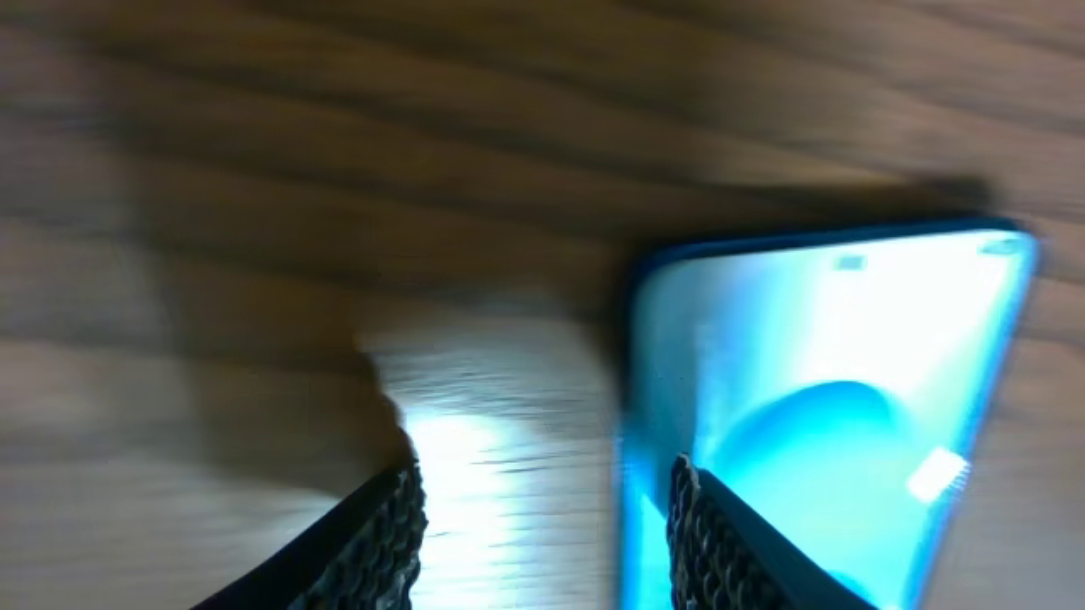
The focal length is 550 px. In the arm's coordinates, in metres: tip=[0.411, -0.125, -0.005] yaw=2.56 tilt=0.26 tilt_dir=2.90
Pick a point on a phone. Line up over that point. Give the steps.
Phone: at (819, 339)
Going straight down, the gripper lands at: (534, 478)
Gap right in the image ≈ 0.050 m
Gap up in the image ≈ 0.026 m
Image right, in the arm's axes = (cos(yaw), sin(yaw)) = (cos(2.56), sin(2.56)) = (-0.836, 0.549)
Image up, in the arm's axes = (-sin(yaw), cos(yaw)) = (-0.549, -0.836)
Move = gap right × image right + gap up × image up = 0.050 × (-0.836, 0.549) + 0.026 × (-0.549, -0.836) = (-0.056, 0.006) m
Goal = tip + move = (0.411, -0.125) + (-0.056, 0.006) = (0.355, -0.119) m
Distance to move = √((-0.056)² + 0.006²) = 0.056 m
Lined up already (within 0.02 m)? 0.056 ≥ 0.02, so no
